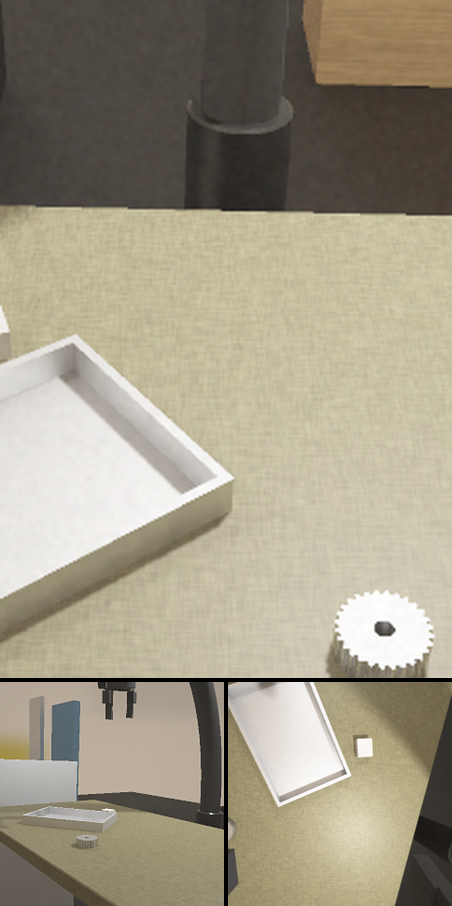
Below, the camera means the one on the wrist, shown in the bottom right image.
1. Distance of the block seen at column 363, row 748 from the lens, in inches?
Approximately 14.2 inches.
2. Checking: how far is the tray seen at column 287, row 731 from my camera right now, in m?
0.354 metres, roughly.
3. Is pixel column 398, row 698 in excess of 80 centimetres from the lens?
No
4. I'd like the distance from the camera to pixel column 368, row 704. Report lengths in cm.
Approximately 37.2 centimetres.
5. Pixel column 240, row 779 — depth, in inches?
Maybe 14.0 inches.
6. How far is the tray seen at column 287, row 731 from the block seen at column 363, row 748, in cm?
About 15.9 centimetres, straight-line.
